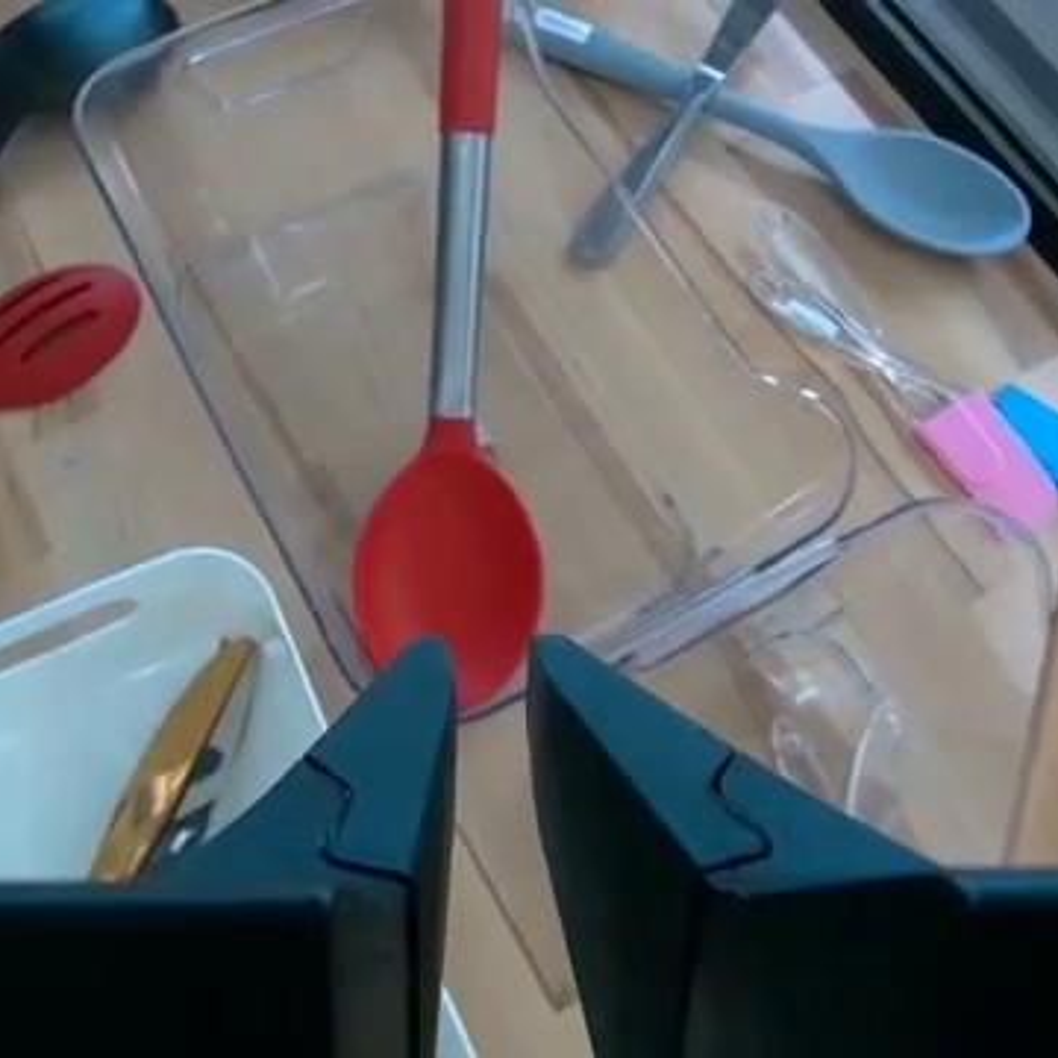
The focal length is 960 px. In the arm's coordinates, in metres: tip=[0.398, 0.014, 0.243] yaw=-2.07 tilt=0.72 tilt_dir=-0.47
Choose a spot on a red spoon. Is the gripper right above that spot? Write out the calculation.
Red spoon: pixel (51, 333)
Spot straight below the gripper: (466, 823)
Gap right in the picture ≈ -0.169 m
Gap up in the picture ≈ 0.191 m
Picture right, in the arm's axes = (cos(yaw), sin(yaw)) = (cos(-2.07), sin(-2.07)) = (-0.479, -0.878)
Picture up, in the arm's axes = (-sin(yaw), cos(yaw)) = (0.878, -0.479)
Move = gap right × picture right + gap up × picture up = -0.169 × (-0.479, -0.878) + 0.191 × (0.878, -0.479) = (0.249, 0.057) m
New position = tip + move = (0.398, 0.014) + (0.249, 0.057) = (0.647, 0.071) m
Distance to move = √(0.249² + 0.057²) = 0.255 m
Lined up (within 0.02 m)? 0.255 ≥ 0.02, so no
